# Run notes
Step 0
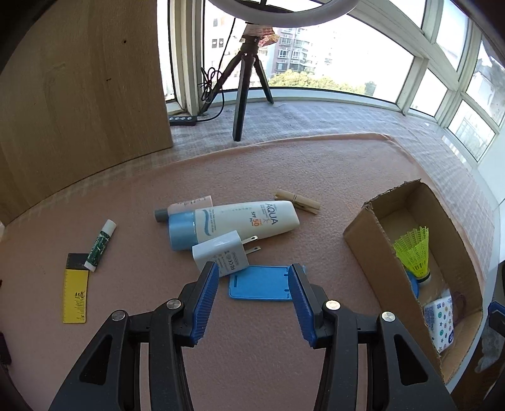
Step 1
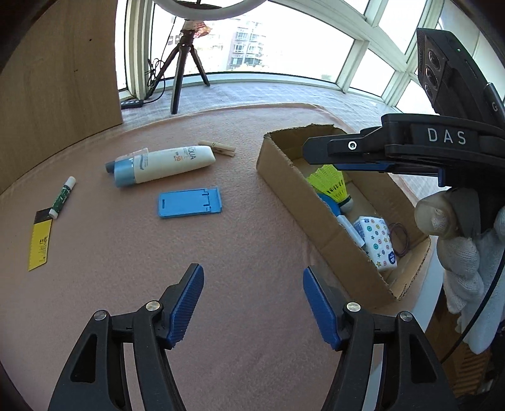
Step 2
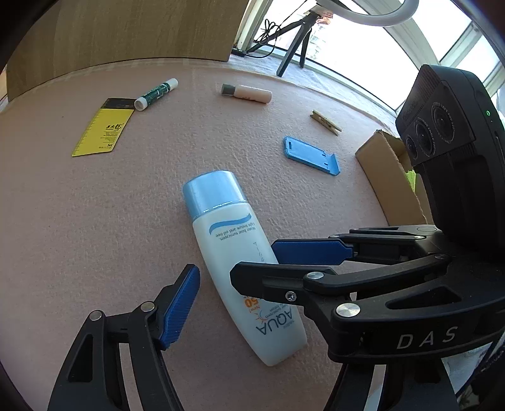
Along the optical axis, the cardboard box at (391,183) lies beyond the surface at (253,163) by 35 millimeters.
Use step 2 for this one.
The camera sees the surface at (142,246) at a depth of 124 millimeters.
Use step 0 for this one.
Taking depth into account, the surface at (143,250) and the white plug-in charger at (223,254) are 106 millimeters apart.
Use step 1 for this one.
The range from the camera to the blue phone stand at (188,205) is 227 millimeters.
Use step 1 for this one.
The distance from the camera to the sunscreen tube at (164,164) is 230 millimeters.
